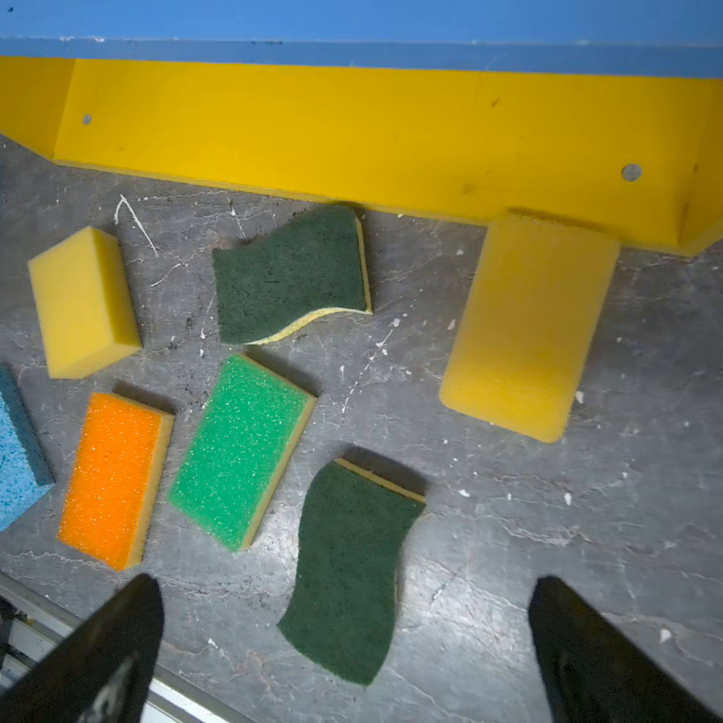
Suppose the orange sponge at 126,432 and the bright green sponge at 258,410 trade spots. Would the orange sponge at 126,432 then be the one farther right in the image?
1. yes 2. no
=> 1. yes
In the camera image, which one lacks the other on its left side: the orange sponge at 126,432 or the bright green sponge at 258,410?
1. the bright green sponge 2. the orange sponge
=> 2. the orange sponge
